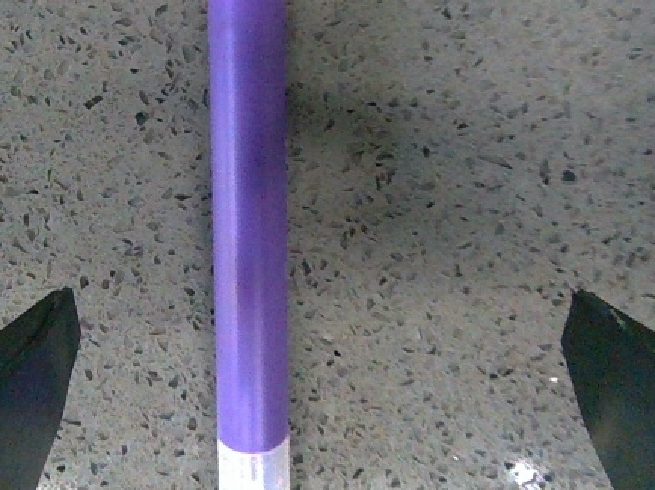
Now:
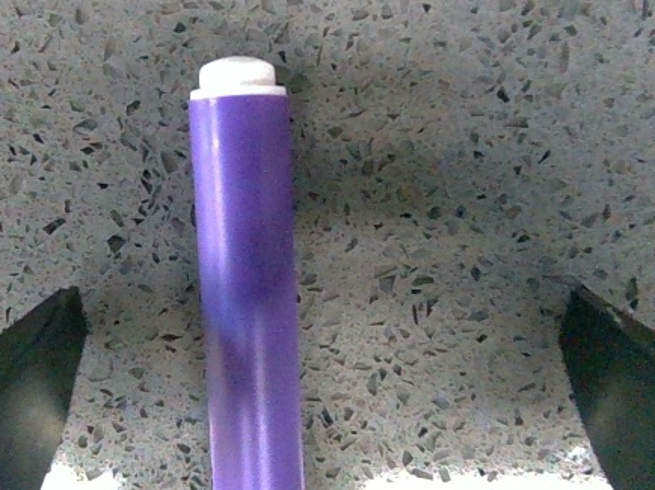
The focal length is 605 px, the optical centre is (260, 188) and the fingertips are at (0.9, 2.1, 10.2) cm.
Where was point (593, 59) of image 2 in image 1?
out of view
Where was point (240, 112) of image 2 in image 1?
[249, 1]
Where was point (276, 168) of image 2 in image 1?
[275, 49]
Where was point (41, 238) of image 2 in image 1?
[81, 112]
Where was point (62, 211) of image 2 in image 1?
[100, 90]
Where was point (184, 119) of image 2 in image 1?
[202, 18]
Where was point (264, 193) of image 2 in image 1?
[266, 72]
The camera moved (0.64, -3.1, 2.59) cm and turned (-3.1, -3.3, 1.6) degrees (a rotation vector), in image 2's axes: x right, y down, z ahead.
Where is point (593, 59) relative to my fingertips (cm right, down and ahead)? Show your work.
Match in image 1: out of view, so can't triangulate
Depth by eye: about 10.0 cm
Right of the camera = (x - centre x) * depth / focal length = (593 - 260) * 10.0 / 605 = 5.5 cm
Down from the camera = (y - centre y) * depth / focal length = (59 - 188) * 10.0 / 605 = -2.1 cm
From the fingertips = (right, down, depth) - fingertips = (5.5, -2.1, 10.0) - (0.9, 2.1, 10.2) = (4.6, -4.2, -0.2) cm
Between the fingers? no
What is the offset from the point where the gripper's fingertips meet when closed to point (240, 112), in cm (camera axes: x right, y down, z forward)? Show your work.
Match in image 1: (249, 1)
Lens distortion: small
With the camera's turn undone = (249, 1) rotated by (3.1, 3.3, -1.6) degrees = (278, -36)
Shift in y = -36 - 112 = -148 px
Pixels from centre = -36 - 188 = -224 px
Depth = (focal length * move down - pixels from centre * move ahead) / shift = (605 * (-3.1) - (-224) * 2.59) / (-148) = (-1875.5 - (-580.16)) / (-148) = -1295.34 / (-148) = 8.8 cm
Right of the camera = (x - centre x) * depth / focal length = (240 - 260) * 8.8 / 605 = -0.3 cm
Down from the camera = (y - centre y) * depth / focal length = (112 - 188) * 8.8 / 605 = -1.1 cm
From the fingertips = (right, down, depth) - fingertips = (-0.3, -1.1, 8.8) - (0.9, 2.1, 10.2) = (-1.2, -3.2, -1.4) cm
Between the fingers? no
